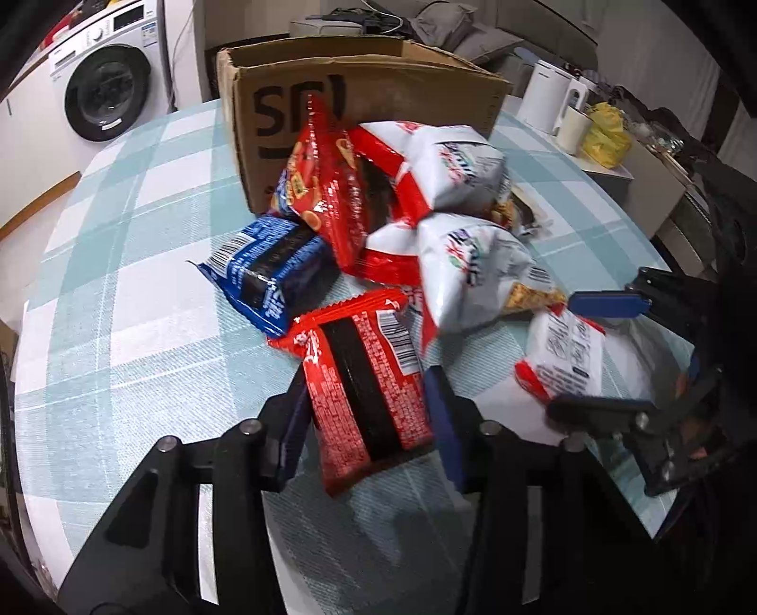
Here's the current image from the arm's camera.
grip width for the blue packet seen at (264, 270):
6 cm.
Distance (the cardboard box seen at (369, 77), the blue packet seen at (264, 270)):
13 cm.
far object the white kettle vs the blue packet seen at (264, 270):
The white kettle.
